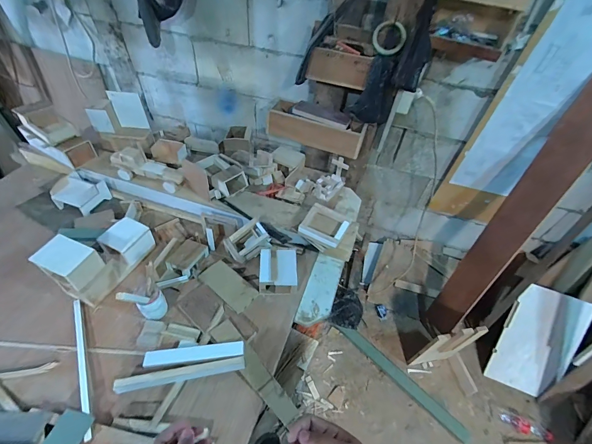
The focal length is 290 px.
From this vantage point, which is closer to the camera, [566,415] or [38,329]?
[38,329]

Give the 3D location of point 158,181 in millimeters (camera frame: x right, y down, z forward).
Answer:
(-479, -141, 1022)

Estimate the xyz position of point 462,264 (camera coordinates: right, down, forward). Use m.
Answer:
(0.816, 0.207, 1.441)

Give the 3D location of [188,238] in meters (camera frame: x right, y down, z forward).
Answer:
(-0.347, 0.054, 0.950)

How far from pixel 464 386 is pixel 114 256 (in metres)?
1.610

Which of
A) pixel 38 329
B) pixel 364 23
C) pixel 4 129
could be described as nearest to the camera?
pixel 38 329

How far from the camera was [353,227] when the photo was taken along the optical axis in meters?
0.957

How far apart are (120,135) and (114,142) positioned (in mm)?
35

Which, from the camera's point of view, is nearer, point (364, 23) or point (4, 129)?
point (364, 23)

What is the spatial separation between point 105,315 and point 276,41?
1117mm

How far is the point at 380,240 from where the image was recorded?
5.594ft

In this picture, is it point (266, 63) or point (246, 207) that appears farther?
point (266, 63)

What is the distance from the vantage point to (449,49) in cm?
101.1

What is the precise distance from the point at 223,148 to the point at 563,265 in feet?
5.369

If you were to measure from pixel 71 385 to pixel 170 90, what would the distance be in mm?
1305

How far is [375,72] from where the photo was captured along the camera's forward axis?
969 millimetres

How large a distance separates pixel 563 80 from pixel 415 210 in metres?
0.737

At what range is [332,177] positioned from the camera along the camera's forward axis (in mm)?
1200

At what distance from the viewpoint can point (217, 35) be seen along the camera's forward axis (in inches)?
47.35

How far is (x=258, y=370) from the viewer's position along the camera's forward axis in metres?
0.708

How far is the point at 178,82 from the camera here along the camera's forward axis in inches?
55.13

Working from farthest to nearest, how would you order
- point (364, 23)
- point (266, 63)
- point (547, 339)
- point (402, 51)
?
point (547, 339)
point (266, 63)
point (364, 23)
point (402, 51)

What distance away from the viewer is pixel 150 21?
1.108 m
